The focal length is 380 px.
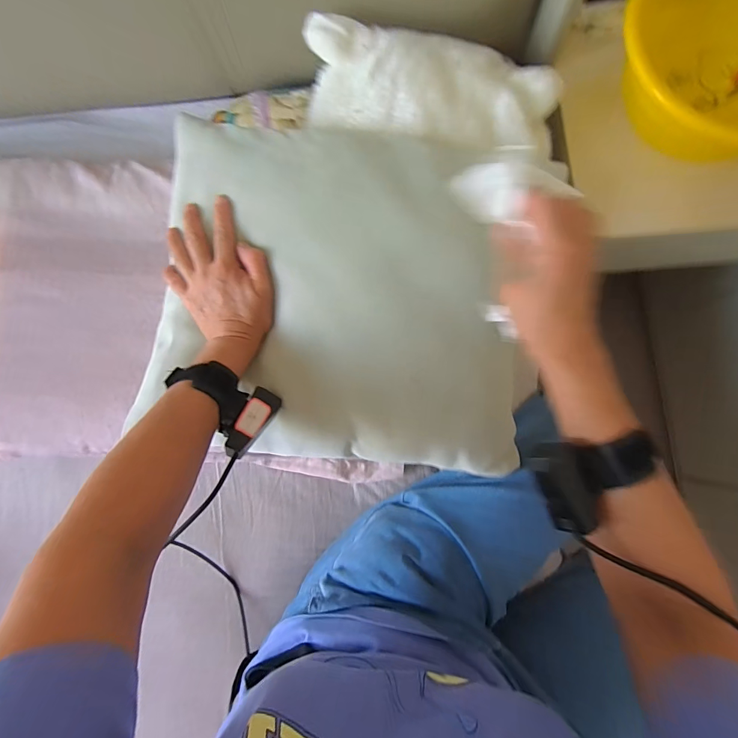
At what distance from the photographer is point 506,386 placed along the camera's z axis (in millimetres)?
443

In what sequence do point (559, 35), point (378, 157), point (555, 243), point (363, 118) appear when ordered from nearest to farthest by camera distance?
point (555, 243)
point (378, 157)
point (363, 118)
point (559, 35)

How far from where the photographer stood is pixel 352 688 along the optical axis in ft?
0.807

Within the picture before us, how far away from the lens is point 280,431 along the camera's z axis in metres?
0.423

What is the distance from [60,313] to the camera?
1.646 feet

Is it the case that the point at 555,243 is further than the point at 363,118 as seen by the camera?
No

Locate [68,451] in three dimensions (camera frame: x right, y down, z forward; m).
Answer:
(-0.398, 0.108, 0.505)

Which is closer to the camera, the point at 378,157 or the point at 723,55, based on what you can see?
the point at 378,157

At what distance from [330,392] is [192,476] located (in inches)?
5.88

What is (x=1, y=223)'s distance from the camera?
19.95 inches

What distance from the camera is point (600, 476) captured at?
293 millimetres

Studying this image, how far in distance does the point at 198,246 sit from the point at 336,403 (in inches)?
8.83

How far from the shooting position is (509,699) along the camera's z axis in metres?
0.264

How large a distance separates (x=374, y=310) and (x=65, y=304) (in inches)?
16.71

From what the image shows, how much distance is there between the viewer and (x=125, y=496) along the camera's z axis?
0.856 ft

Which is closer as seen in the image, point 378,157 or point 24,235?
point 378,157

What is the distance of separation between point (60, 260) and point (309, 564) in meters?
0.535

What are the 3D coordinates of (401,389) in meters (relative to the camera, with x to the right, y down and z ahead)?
(0.034, 0.022, 0.400)

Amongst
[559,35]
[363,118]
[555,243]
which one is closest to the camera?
[555,243]

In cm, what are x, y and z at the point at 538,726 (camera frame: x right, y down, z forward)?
(10.8, 22.7, 24.3)

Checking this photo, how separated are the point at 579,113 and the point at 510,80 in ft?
0.643

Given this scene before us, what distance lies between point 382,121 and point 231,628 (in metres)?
0.684

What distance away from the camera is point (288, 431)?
42.1cm
